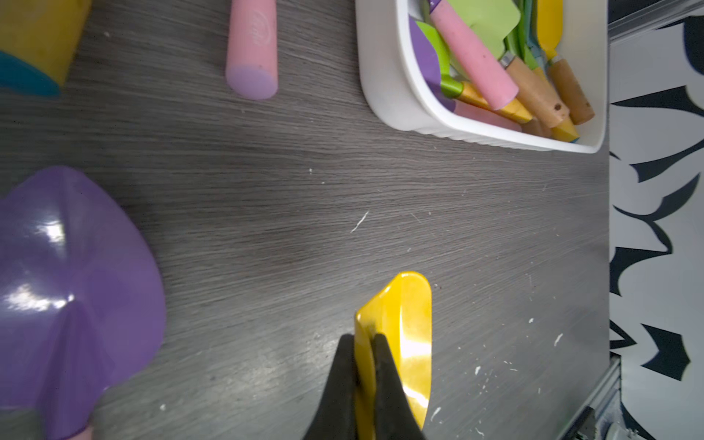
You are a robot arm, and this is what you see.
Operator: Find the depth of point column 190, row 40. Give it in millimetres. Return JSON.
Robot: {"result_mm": 139}
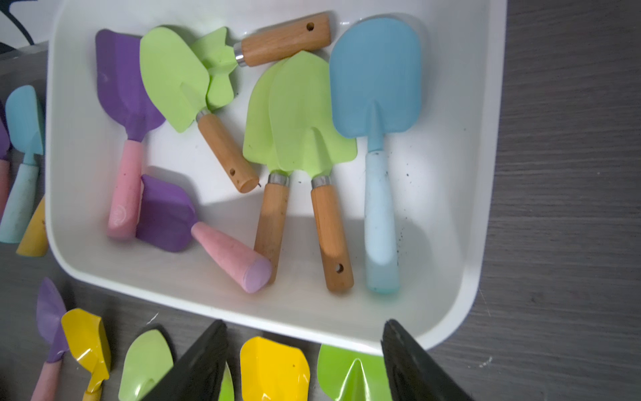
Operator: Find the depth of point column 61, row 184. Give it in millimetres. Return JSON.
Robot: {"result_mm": 212}
